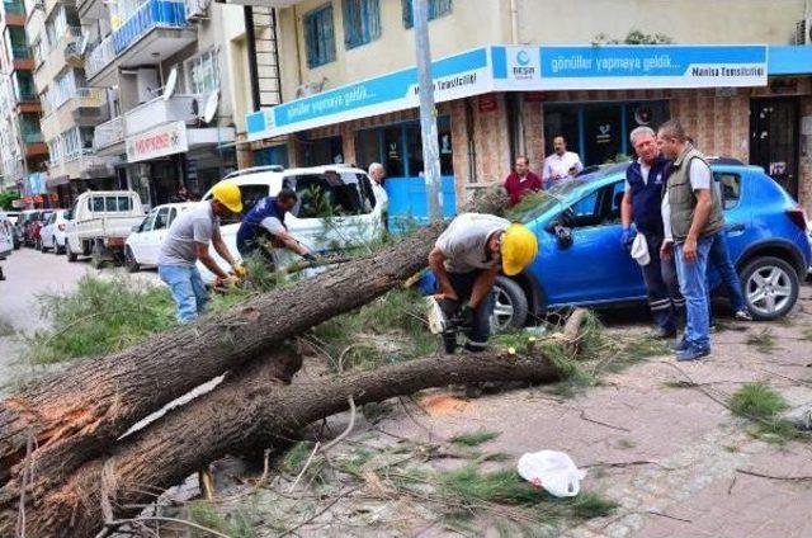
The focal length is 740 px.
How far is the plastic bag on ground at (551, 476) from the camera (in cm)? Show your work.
Edge pixels: (520, 456), (580, 490)
Actual size ≈ 34.3 cm
Apparent size = √((580 − 520)² + (490 − 456)²) = 69 px
Depth = focal length × actual size / apparent size = 740 × 34.3 / 69 = 367.9 cm
